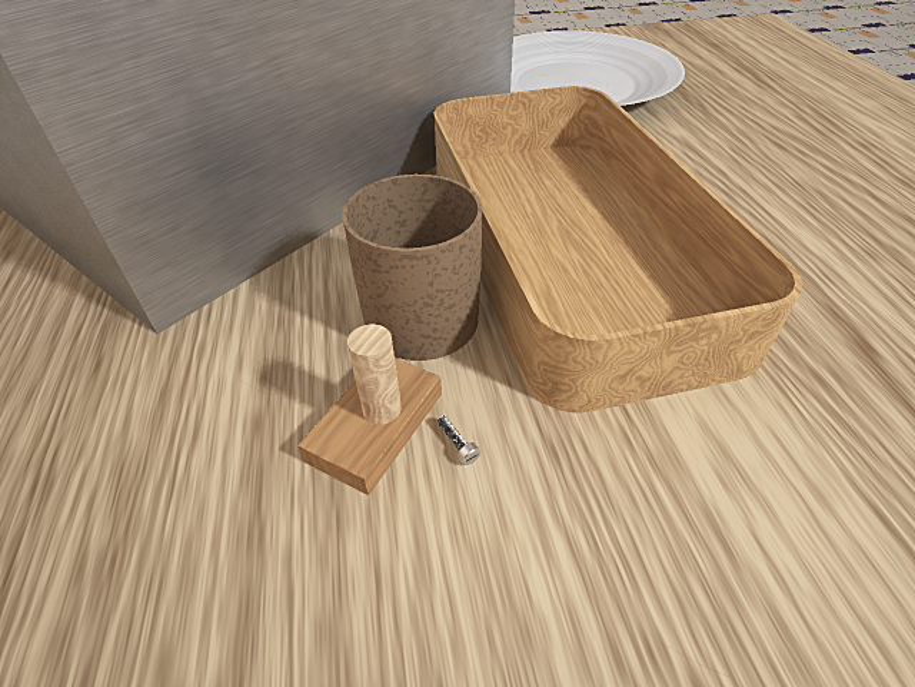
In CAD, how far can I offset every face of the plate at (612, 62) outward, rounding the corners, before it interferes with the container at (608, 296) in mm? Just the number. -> 36
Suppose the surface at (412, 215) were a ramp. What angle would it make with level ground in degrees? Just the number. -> 90
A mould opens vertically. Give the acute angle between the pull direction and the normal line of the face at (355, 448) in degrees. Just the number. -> 0
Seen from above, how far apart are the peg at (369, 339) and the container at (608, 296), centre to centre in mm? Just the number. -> 202
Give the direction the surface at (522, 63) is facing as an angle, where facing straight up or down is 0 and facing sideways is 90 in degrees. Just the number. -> 19
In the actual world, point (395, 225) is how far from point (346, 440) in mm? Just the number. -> 141
